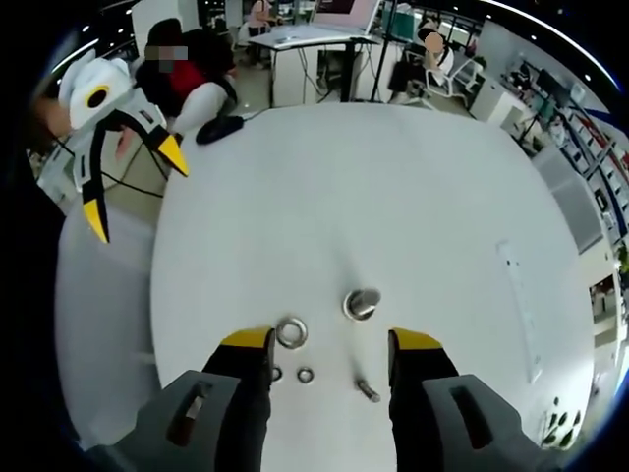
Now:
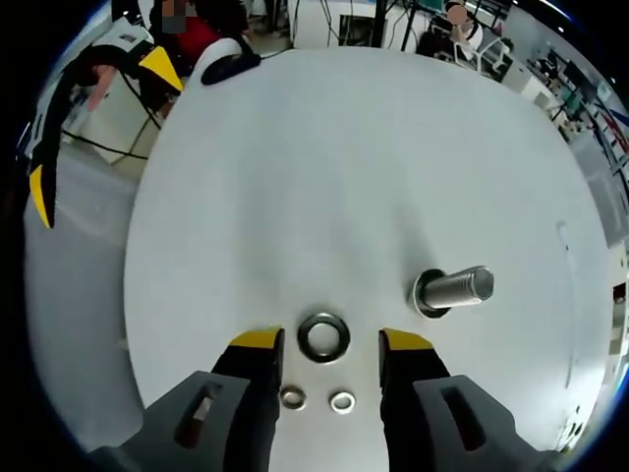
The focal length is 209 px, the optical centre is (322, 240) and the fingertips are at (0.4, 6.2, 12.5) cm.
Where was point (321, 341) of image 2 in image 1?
[289, 334]
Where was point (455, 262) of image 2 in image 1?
[386, 280]
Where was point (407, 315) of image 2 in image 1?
[342, 319]
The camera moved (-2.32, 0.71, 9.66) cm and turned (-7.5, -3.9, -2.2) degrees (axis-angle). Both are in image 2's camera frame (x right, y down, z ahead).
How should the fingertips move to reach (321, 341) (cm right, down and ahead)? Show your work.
In image 1: (289, 334)
Lens distortion: too large to triangulate
Estimated depth ≈ 13.1 cm
Right of the camera ≈ -0.1 cm
Down from the camera ≈ 6.9 cm
Offset = (right, down, depth) − fingertips = (-0.1, 6.9, 13.1) − (0.4, 6.2, 12.5) = (-0.5, 0.7, 0.6) cm
Between the fingers? maybe
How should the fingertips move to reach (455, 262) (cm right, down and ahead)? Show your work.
In image 1: (386, 280)
Lens distortion: too large to triangulate
Estimated depth ≈ 14.8 cm
Right of the camera ≈ 11.1 cm
Down from the camera ≈ 1.8 cm
Offset = (right, down, depth) − fingertips = (11.1, 1.8, 14.8) − (0.4, 6.2, 12.5) = (10.7, -4.4, 2.3) cm
Between the fingers? no
